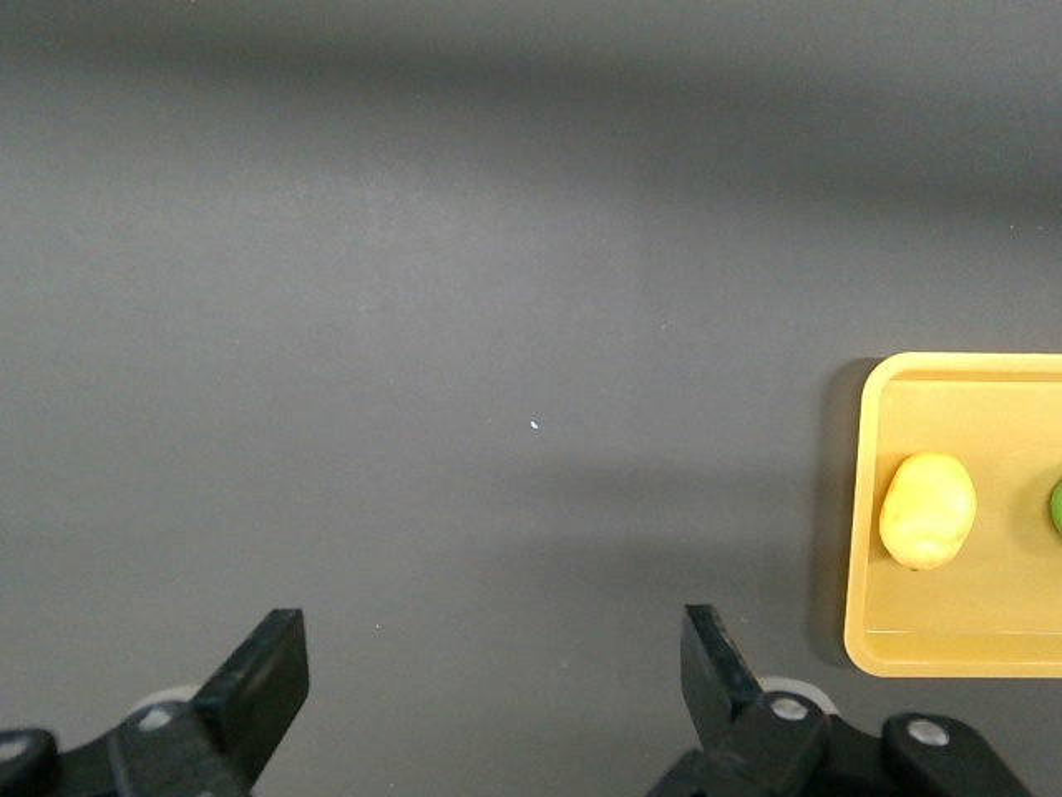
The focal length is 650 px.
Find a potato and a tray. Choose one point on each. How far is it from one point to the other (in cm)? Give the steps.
Potato: pixel (926, 510), depth ≈ 48.3 cm
Tray: pixel (870, 625), depth ≈ 54.0 cm
Difference in the image plane ≈ 10.7 cm
Depth difference = 54.0 − 48.3 = 5.7 cm
Straight-line distance = √(difference in the image plane² + depth difference²) = √(10.7² + 5.7²) = 12.1 cm
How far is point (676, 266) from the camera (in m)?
0.506
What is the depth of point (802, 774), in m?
0.091
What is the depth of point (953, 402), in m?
0.520
